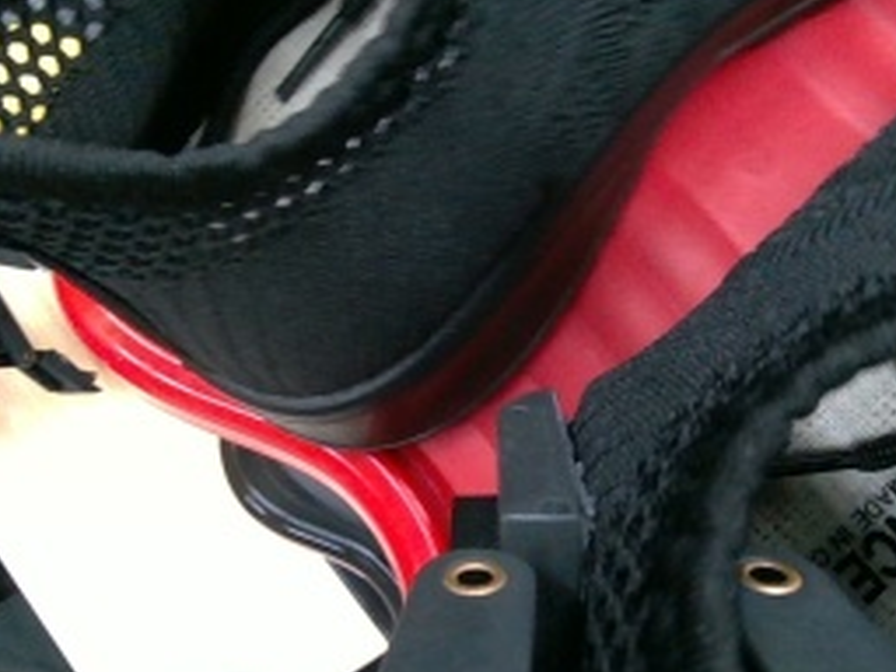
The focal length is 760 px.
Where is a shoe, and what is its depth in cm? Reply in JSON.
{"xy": [348, 250], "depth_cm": 11.1}
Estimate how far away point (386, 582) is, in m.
0.385
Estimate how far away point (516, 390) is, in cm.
18.5
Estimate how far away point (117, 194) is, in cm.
8.4
